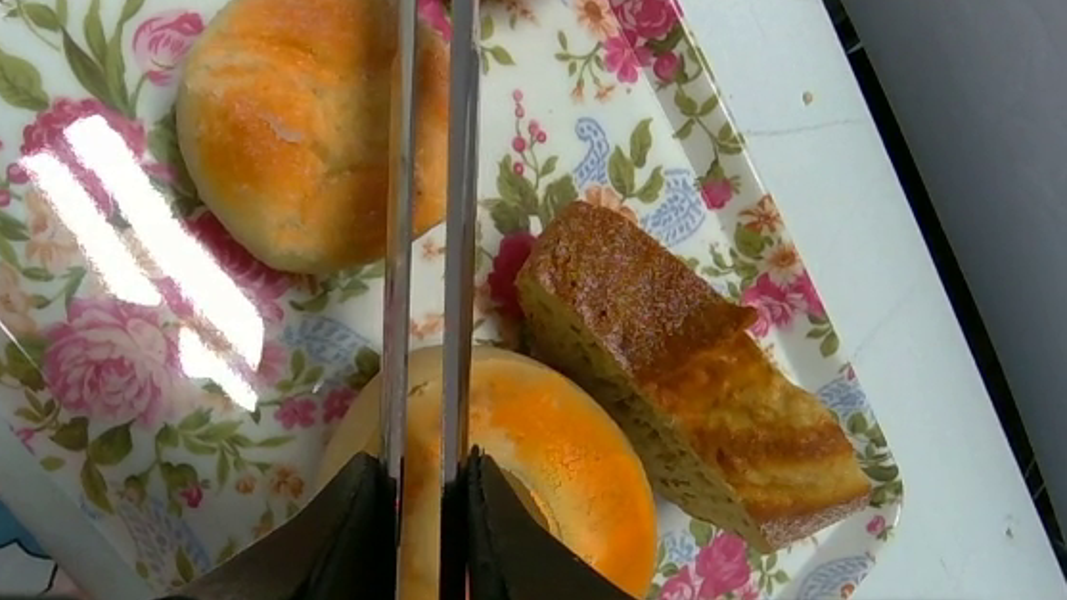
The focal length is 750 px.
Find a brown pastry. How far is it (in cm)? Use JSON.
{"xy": [736, 443], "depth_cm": 16.9}
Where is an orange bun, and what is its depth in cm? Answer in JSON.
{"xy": [290, 79], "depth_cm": 15.3}
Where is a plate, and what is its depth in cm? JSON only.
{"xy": [175, 378], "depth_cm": 18.1}
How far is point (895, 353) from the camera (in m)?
0.296
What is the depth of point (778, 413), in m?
0.164
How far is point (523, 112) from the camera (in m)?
0.218
